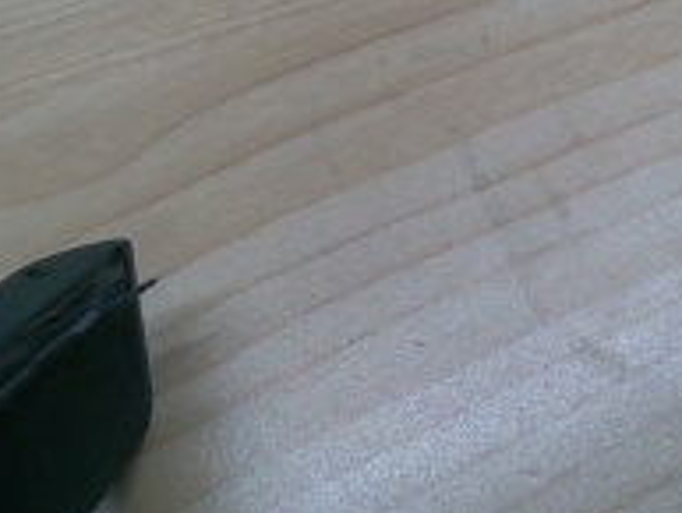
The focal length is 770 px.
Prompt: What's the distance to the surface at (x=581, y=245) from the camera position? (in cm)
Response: Approximately 11 centimeters.

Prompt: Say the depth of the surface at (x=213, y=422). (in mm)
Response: The camera is 105 millimeters from the surface at (x=213, y=422).

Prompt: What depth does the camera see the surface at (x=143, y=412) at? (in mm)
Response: Depth: 94 millimeters.

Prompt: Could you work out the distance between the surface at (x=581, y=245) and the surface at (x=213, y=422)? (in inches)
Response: Roughly 2 inches in a straight line.

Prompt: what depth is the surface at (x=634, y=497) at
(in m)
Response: The surface at (x=634, y=497) sits about 0.09 meters away.

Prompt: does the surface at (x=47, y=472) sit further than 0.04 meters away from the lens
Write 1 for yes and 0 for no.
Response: 1

